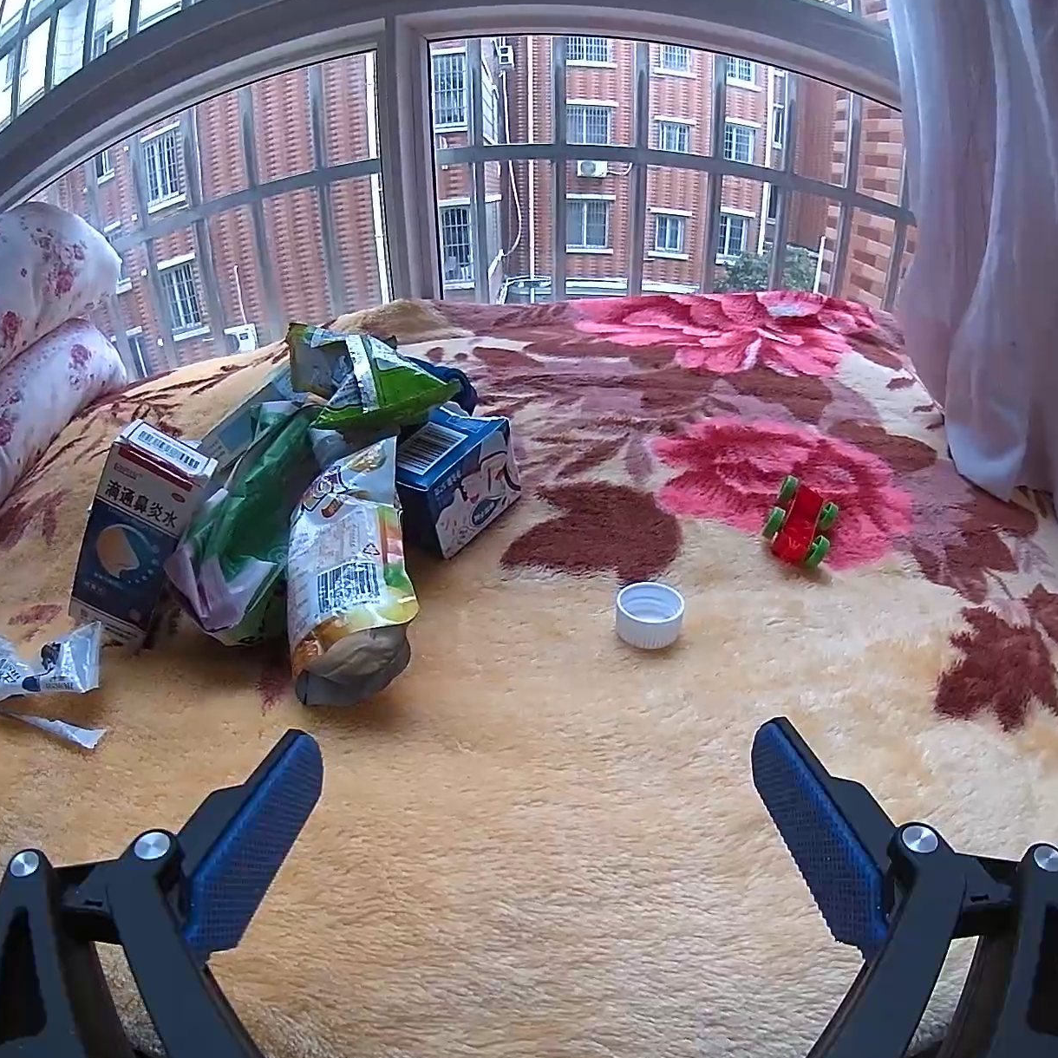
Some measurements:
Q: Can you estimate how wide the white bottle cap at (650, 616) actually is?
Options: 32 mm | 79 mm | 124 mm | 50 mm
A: 32 mm
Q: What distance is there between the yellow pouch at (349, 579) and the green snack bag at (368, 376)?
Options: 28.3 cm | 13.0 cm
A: 13.0 cm
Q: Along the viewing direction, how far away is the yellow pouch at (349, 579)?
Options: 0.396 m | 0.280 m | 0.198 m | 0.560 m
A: 0.198 m
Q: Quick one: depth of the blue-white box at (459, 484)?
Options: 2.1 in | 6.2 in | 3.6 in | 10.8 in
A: 10.8 in
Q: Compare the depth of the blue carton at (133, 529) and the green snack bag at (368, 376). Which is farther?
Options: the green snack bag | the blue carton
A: the green snack bag
